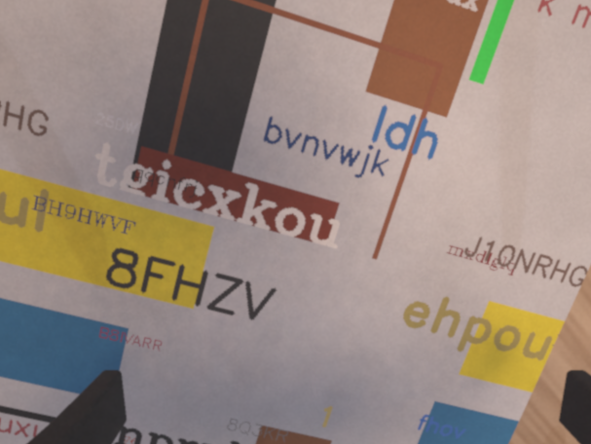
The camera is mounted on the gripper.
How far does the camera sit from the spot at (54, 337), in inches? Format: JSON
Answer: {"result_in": 4.3}
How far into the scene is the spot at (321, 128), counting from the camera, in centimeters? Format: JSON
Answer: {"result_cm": 9.9}
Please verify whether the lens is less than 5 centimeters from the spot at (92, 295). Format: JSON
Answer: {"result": false}
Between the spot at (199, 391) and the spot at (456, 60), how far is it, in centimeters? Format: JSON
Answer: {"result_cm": 11.4}
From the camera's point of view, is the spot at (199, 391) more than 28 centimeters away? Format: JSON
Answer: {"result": false}
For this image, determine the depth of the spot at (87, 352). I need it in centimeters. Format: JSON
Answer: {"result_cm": 11.0}
